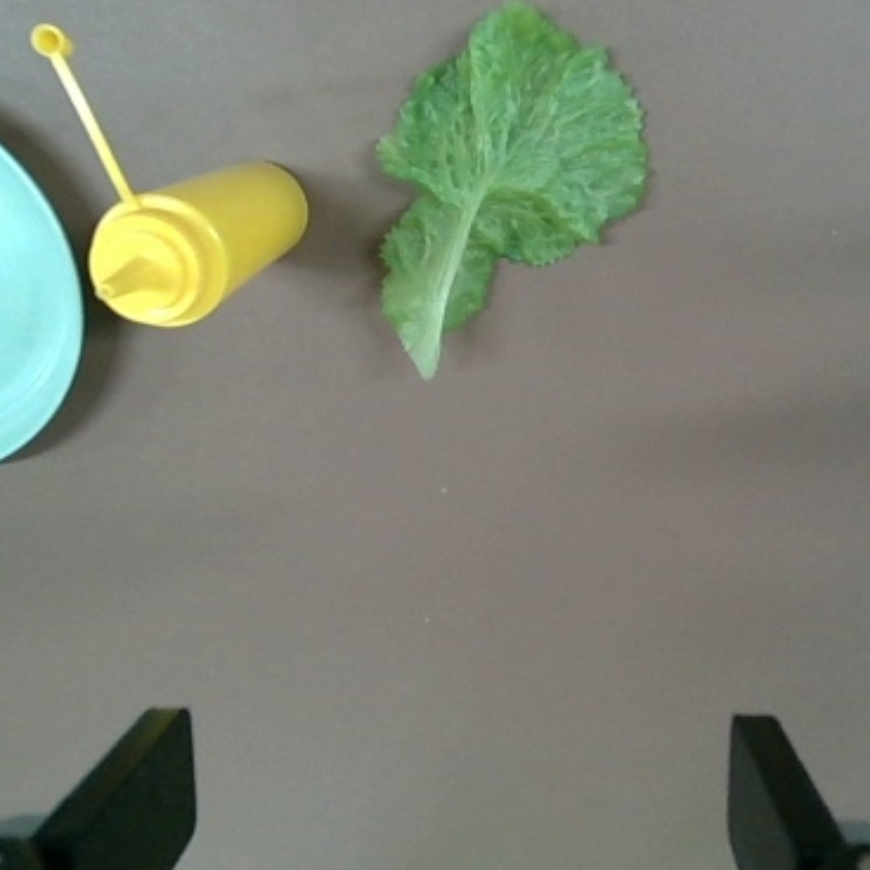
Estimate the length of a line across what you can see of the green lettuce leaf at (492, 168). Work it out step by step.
Actual size ≈ 13.8 cm
Edge pixels: (384, 257), (613, 70)
Apparent size = √((613 - 384)² + (257 - 70)²) = 296 px
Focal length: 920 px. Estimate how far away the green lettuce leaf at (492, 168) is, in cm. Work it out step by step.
Depth = focal length × actual size / apparent size = 920 × 13.8 / 296 = 42.9 cm
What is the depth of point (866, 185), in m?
0.45
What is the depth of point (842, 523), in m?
0.51
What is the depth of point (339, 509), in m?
0.51
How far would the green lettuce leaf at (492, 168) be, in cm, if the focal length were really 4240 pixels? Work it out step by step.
Depth = focal length × actual size / apparent size = 4240 × 13.8 / 296 = 197.7 cm
